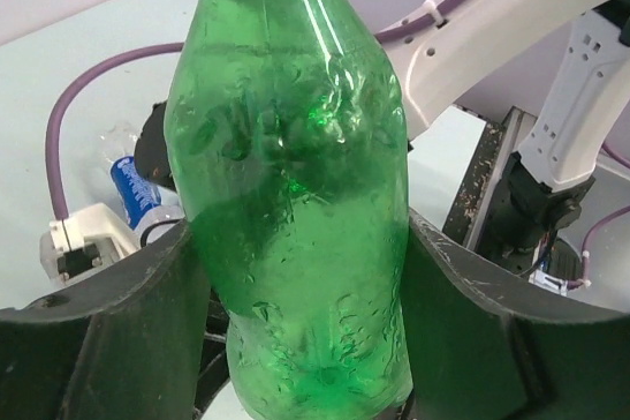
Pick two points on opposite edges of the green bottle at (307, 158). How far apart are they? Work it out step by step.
True size: about 5.8 cm
Edges: (170, 161), (407, 156)
Apparent size = sqrt((407 - 170)^2 + (161 - 156)^2) = 237 px
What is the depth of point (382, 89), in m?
0.104
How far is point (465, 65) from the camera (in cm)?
28.7
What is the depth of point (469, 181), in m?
0.670
